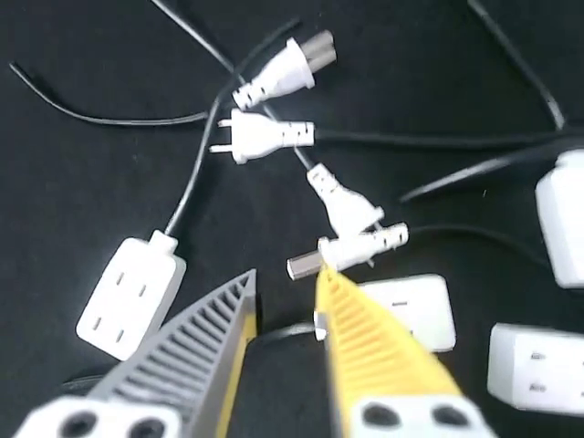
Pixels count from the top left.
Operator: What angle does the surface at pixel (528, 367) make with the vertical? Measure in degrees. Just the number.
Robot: 85
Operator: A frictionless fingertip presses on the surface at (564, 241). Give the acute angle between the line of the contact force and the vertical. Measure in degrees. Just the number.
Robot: 50
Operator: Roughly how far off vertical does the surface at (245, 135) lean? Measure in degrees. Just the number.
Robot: 77
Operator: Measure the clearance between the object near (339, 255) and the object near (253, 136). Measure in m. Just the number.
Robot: 0.045
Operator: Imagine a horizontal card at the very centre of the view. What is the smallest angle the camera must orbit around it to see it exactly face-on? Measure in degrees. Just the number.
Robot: 6
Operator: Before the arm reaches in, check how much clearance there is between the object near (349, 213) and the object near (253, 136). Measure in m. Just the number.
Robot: 0.010
